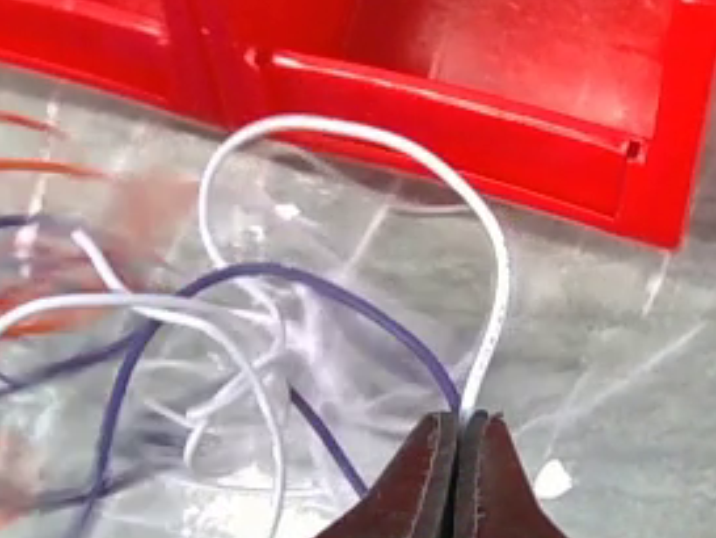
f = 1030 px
1. Who is nearer to the camera, the spot at [187, 534] or the spot at [305, 98]?
The spot at [305, 98]
2. Could you estimate how far the spot at [153, 518] is from the camera? No need to be exact.
31 cm
3. If I drew a straight line from the spot at [153, 518] to the spot at [625, 263], how long would it be? No need to be exact.
15 cm
4. Could you estimate how far the spot at [538, 345] is from the camera? No need to be exact.
27 cm
5. Calculate the distance from the spot at [559, 85] to the spot at [538, 345]. No need to be exact.
7 cm
6. How far into the scene is the spot at [331, 410], counting from the camera? No need to be exact.
29 cm
7. Checking: how far is the spot at [625, 263] from my camera right now? No need to be exact.
26 cm
